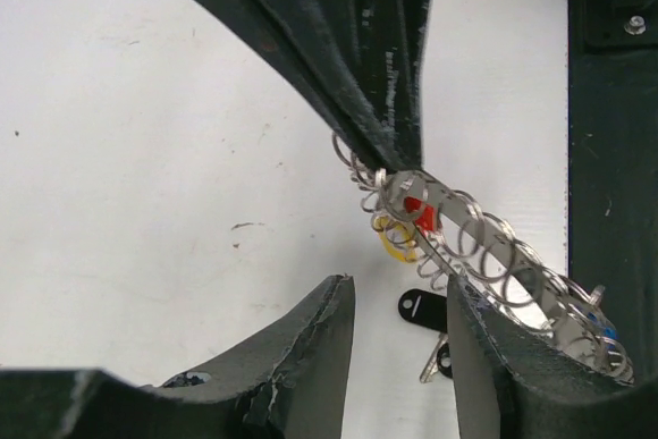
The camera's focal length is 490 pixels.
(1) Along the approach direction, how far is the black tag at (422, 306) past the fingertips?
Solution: 7.9 centimeters
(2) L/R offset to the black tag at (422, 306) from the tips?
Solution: Right: 1.3 centimeters
